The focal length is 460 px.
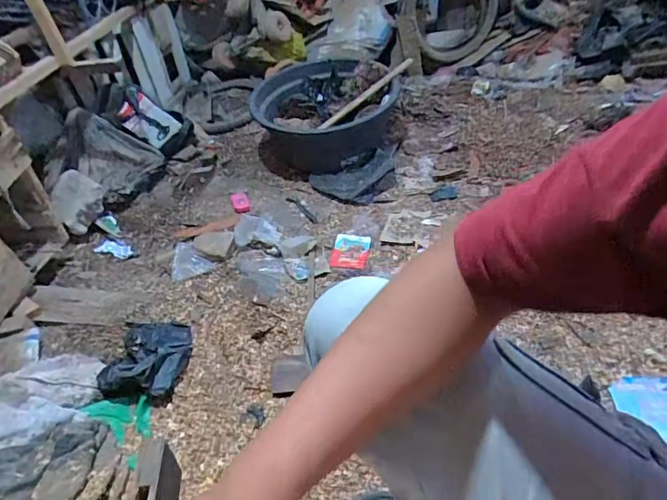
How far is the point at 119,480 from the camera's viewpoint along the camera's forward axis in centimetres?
72.9

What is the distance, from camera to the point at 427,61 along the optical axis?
2492 millimetres

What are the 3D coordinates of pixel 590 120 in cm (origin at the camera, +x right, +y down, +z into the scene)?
(97.1, -49.0, 172.9)

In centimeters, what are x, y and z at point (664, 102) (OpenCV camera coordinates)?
(17.0, -7.6, 23.5)

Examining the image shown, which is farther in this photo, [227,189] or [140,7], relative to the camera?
[140,7]

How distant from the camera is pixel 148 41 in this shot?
1.908 meters

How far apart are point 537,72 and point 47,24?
7.295 feet

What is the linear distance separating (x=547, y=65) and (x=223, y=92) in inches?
67.80

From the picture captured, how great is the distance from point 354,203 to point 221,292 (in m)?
0.544

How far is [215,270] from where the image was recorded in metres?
1.279

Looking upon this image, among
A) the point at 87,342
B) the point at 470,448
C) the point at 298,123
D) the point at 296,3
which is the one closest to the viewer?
the point at 470,448

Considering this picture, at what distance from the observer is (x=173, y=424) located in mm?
868

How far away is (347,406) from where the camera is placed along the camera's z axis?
336mm

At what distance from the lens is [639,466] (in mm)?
385

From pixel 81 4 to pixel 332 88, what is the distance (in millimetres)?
963

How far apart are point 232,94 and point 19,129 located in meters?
0.950

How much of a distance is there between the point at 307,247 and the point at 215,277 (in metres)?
0.270

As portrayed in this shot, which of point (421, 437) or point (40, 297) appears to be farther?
point (40, 297)

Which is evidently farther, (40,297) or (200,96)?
(200,96)

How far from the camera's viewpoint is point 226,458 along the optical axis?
78.3 cm

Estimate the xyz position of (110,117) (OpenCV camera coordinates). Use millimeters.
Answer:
(-810, -483, 1645)

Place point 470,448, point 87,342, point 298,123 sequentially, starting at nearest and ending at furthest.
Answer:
point 470,448
point 87,342
point 298,123

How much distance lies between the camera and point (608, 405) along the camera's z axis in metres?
0.850
